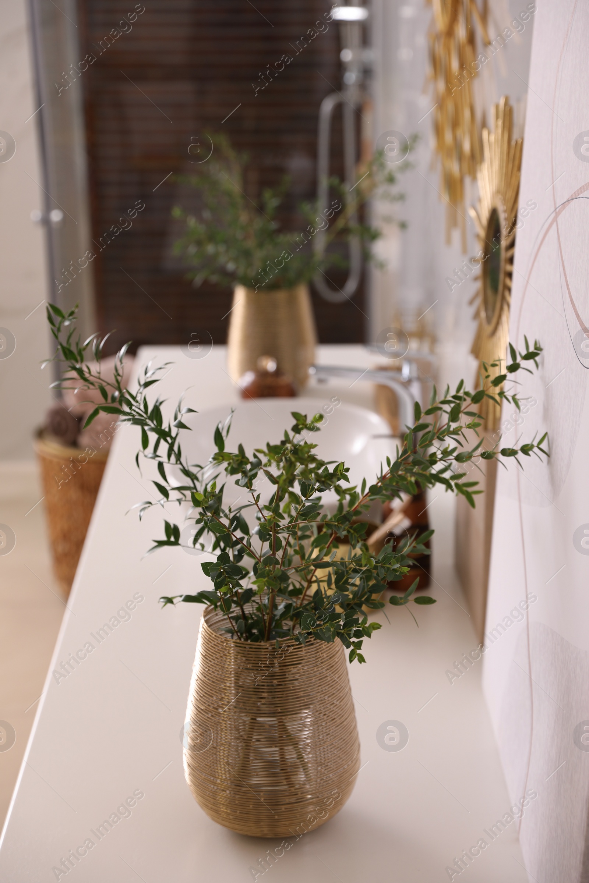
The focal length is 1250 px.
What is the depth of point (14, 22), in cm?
289.8
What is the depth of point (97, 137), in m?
3.08
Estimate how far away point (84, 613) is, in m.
1.46
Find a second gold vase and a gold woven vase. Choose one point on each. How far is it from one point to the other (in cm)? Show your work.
Second gold vase: pixel (272, 331), depth ≈ 210.8 cm
Gold woven vase: pixel (268, 733), depth ≈ 114.6 cm
Gap in the image plane ≈ 45.4 cm
Depth gap = 210.8 - 114.6 = 96.2 cm
Total distance = sqrt(gap in the image plane^2 + depth gap^2) = sqrt(45.4^2 + 96.2^2) = 106.4 cm
